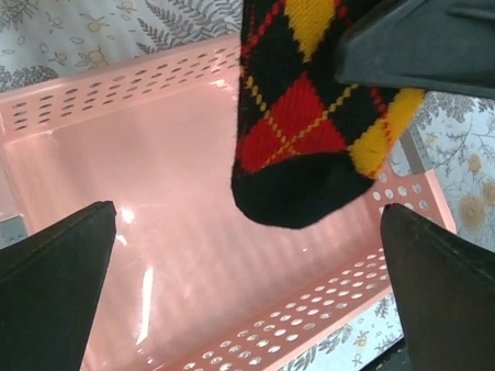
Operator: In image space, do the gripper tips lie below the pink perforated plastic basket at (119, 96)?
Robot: yes
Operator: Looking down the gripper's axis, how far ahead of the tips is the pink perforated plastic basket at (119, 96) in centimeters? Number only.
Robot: 16.1
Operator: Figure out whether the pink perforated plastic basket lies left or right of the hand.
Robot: left
